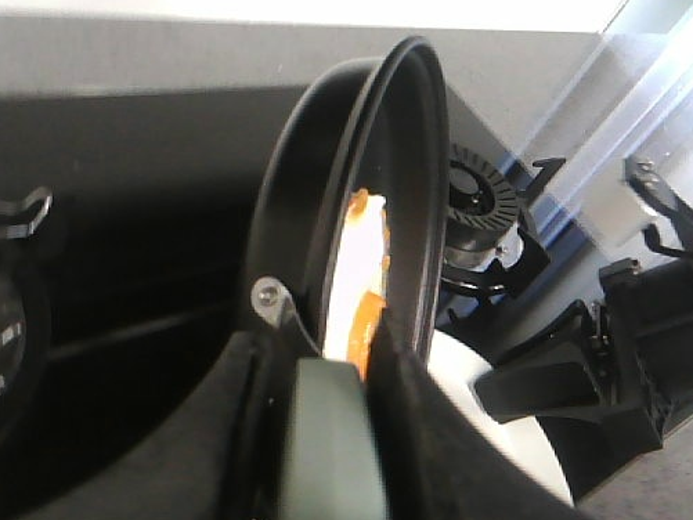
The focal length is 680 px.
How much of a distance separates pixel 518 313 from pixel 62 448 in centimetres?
35.7

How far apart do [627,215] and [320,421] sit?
0.866ft

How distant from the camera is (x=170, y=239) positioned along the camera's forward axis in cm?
44.7

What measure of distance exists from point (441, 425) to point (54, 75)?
51.5 centimetres

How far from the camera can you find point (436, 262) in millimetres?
259

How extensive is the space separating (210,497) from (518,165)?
2.311 feet

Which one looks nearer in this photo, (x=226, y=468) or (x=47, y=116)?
(x=226, y=468)

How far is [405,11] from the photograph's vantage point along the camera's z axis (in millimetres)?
771

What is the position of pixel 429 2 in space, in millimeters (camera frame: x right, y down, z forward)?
(96, -298, 778)

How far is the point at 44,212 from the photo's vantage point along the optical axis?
343mm

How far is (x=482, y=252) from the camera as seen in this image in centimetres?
55.1

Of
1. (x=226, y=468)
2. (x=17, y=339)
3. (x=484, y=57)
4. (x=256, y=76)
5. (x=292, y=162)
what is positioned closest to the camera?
(x=226, y=468)

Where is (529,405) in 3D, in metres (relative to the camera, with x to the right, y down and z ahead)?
(0.097, 0.077, 0.369)

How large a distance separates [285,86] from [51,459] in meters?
0.413

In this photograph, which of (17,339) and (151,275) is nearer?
(17,339)

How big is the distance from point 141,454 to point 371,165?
0.559ft

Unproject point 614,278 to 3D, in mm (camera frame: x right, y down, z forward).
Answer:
(134, 9, 345)

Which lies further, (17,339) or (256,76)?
(256,76)

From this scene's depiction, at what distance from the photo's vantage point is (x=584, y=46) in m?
1.074

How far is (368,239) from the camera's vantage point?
0.612 ft

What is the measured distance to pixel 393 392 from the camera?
9.7 cm

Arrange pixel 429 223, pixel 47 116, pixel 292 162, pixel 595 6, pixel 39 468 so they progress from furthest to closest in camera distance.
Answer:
1. pixel 595 6
2. pixel 47 116
3. pixel 39 468
4. pixel 429 223
5. pixel 292 162

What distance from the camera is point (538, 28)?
0.955 m
